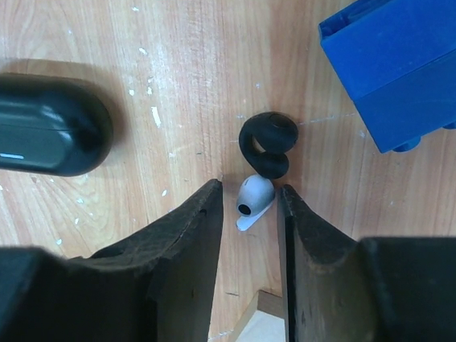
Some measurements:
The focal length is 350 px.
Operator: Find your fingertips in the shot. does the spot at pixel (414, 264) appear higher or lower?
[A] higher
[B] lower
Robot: [B]
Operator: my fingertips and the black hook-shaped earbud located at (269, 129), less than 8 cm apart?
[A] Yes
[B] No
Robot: [A]
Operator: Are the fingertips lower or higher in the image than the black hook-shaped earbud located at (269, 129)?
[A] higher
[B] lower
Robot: [B]
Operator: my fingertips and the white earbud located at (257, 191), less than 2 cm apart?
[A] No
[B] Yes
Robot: [B]
